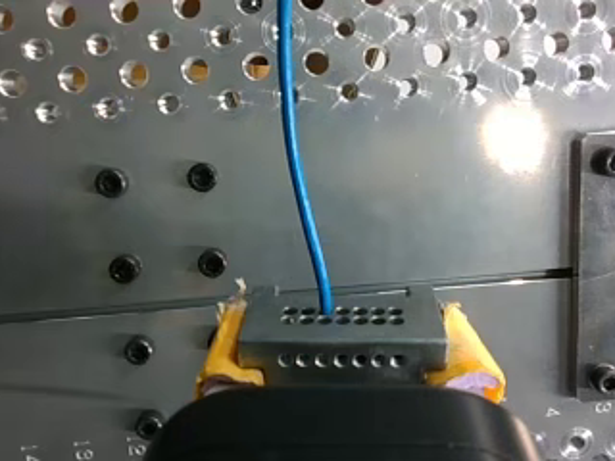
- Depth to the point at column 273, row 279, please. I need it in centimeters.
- 20.9 centimeters or so.
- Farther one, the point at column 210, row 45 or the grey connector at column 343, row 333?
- The point at column 210, row 45, by depth.
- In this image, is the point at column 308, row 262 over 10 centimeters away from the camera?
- Yes
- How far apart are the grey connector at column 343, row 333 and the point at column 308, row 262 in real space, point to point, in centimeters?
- Roughly 9.7 centimeters in a straight line.
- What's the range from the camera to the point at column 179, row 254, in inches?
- Depth: 8.1 inches.
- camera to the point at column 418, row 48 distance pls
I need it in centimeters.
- About 19.3 centimeters from the camera.
